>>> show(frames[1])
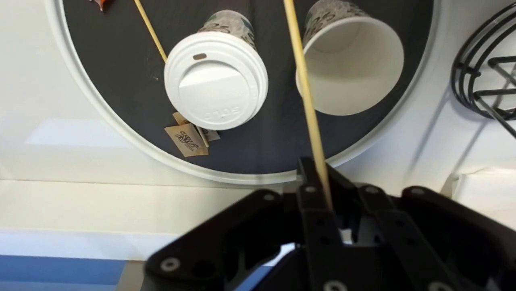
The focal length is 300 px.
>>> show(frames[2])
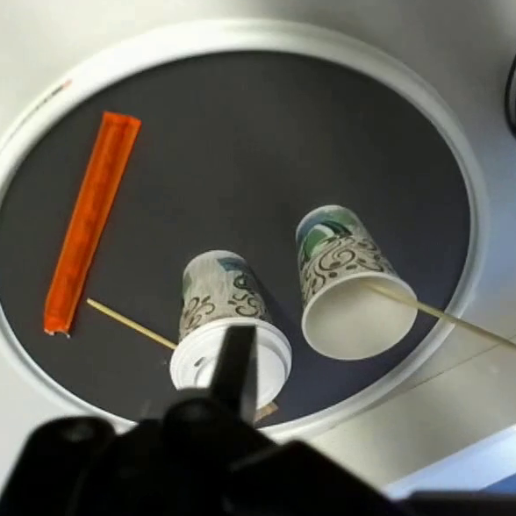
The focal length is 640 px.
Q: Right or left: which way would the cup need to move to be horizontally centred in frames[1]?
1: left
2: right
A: 1: left
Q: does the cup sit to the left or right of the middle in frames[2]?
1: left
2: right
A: 2: right
